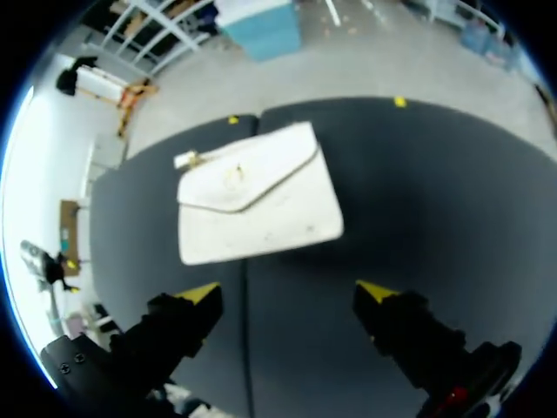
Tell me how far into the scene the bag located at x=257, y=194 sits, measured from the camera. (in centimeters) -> 18.2 cm.
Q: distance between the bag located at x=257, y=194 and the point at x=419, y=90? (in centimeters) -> 141.3 cm.
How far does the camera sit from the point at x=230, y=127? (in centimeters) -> 27.9 cm.
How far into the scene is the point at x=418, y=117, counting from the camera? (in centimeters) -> 18.6 cm.
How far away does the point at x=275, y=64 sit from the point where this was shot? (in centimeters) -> 115.0 cm.
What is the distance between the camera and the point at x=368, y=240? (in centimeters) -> 20.2 cm.
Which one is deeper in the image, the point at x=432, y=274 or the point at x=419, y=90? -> The point at x=419, y=90.
